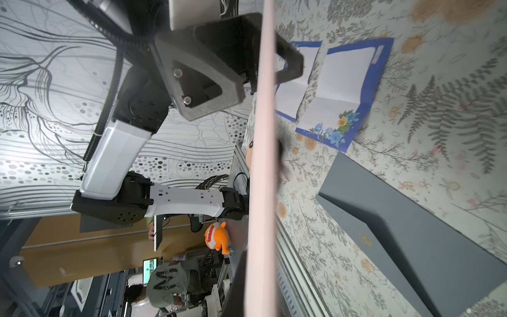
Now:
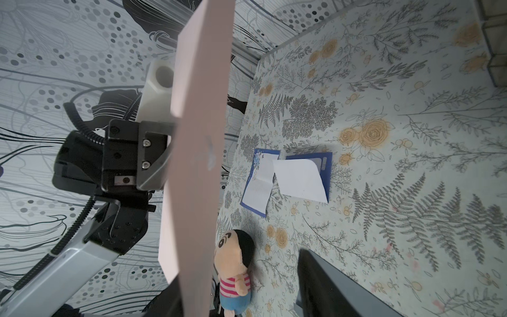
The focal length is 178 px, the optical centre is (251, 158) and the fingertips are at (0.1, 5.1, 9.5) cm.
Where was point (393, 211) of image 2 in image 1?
[458, 110]
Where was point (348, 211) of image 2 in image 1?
[395, 112]
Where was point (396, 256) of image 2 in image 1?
[441, 158]
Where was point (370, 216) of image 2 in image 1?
[422, 117]
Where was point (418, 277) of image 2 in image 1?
[459, 178]
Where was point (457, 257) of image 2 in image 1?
out of view
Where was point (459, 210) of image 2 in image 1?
out of view
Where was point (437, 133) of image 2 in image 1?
out of view
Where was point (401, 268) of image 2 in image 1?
[442, 170]
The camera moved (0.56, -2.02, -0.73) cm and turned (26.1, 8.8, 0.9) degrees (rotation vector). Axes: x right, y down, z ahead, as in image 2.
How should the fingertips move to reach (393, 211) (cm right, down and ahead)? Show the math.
Match in image 1: (458, 110)
Lens distortion: small, but non-square pixels can throw off triangulation
Estimated depth: about 23.8 cm
Right of the camera: about 19.1 cm
Down from the camera: about 6.7 cm
Offset = (right, down, depth) - fingertips = (19.1, 6.7, 23.8) - (0.1, 5.1, 9.5) = (19.0, 1.6, 14.3) cm
Between the fingers? no
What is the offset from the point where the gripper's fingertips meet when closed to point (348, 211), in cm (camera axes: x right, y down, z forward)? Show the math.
Match in image 1: (395, 112)
Lens distortion: small, but non-square pixels can throw off triangulation
Estimated depth: about 28.7 cm
Right of the camera: about 15.8 cm
Down from the camera: about 7.9 cm
Offset = (right, down, depth) - fingertips = (15.8, 7.9, 28.7) - (0.1, 5.1, 9.5) = (15.7, 2.8, 19.2) cm
Between the fingers? no
